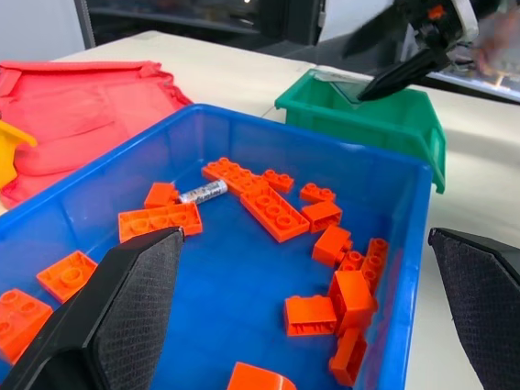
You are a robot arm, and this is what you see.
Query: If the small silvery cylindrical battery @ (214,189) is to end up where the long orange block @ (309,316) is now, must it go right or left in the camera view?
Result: Right.
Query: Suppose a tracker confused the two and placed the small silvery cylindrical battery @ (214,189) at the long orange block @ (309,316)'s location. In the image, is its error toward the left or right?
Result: Right.
